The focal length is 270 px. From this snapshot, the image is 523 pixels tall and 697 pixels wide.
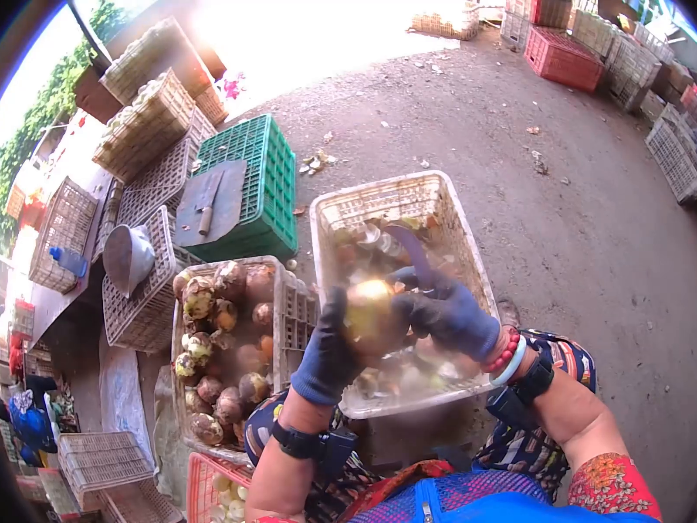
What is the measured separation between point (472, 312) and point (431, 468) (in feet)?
0.967

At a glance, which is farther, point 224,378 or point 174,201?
point 174,201

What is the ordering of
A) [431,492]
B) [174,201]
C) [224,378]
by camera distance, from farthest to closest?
[174,201] > [224,378] > [431,492]

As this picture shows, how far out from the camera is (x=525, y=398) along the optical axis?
235mm

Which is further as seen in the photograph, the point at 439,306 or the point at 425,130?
the point at 425,130

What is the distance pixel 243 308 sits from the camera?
25.28 inches

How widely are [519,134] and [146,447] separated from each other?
93.78 inches

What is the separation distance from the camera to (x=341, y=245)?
77.6 cm

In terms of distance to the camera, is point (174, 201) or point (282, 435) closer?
point (282, 435)

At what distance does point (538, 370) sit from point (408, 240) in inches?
8.63

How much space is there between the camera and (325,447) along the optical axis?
0.879 ft

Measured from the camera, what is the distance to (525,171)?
907 millimetres

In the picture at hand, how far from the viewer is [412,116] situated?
111.3 cm

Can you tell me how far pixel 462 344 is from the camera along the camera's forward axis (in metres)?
0.268

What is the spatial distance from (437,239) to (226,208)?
64.3cm

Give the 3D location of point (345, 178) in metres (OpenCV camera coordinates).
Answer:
(-0.016, -0.331, 1.040)

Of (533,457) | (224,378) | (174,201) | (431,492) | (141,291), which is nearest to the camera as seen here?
(431,492)

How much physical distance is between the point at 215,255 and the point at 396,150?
0.829 meters

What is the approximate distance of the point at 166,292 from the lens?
0.738 meters

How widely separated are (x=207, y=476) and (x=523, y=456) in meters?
0.839

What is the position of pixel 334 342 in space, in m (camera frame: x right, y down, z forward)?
(-0.016, 0.090, 0.293)

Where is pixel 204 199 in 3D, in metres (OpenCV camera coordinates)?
(-0.476, -0.209, 0.777)

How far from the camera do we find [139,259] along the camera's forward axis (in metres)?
0.651
